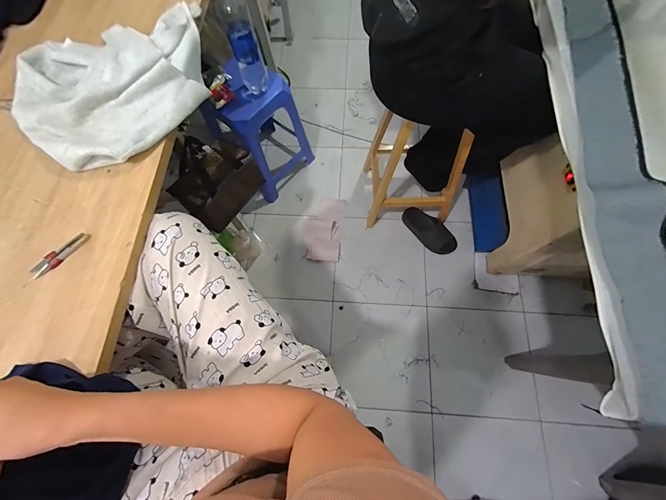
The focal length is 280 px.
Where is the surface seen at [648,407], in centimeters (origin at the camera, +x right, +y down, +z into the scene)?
(44.6, 22.3, 40.2)

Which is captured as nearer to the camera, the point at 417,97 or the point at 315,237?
the point at 417,97

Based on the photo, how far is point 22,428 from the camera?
0.234 metres

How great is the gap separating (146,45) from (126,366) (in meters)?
0.673

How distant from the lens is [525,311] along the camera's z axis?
118.5 centimetres

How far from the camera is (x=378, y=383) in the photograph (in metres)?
1.107

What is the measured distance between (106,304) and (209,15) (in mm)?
1541

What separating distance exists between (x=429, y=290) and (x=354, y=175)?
0.659 meters

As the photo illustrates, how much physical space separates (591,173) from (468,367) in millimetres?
872

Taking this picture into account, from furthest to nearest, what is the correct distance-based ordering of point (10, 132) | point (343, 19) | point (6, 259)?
point (343, 19) → point (10, 132) → point (6, 259)

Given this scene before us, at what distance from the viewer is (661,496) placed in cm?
80.7

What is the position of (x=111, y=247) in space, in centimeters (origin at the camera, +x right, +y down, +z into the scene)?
(-37.7, -0.5, 48.4)

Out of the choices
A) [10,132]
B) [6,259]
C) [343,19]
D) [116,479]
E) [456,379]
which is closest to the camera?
[116,479]

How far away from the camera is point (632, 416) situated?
42.5 cm

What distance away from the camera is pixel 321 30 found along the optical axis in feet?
6.871

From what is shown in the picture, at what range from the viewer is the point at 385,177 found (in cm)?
103.2

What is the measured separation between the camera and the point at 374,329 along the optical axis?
117.9 centimetres

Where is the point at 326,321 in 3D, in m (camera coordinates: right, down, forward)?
(-0.027, 0.302, 1.194)

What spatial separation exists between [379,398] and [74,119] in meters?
1.193

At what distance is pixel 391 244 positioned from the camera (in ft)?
4.221

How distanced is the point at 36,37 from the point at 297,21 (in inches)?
58.25

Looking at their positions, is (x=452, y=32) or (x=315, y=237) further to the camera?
(x=315, y=237)

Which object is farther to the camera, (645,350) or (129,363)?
(129,363)
